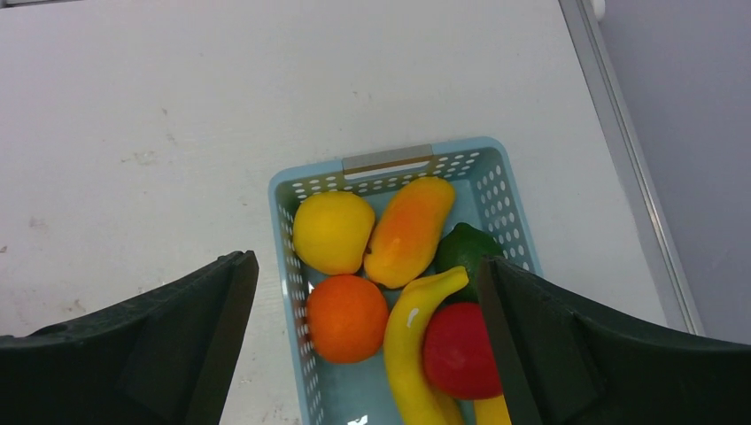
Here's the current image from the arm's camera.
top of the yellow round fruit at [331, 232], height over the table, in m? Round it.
0.07m
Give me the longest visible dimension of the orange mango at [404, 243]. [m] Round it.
0.11m
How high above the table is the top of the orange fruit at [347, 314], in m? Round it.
0.07m
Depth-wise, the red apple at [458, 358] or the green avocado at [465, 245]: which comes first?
the red apple
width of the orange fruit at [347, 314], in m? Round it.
0.07m
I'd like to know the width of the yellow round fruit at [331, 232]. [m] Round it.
0.07m
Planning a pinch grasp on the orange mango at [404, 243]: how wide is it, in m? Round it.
0.06m
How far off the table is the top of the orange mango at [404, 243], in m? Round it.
0.06m
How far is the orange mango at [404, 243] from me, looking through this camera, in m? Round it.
0.34m
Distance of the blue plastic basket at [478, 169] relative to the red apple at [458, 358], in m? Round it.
0.18m
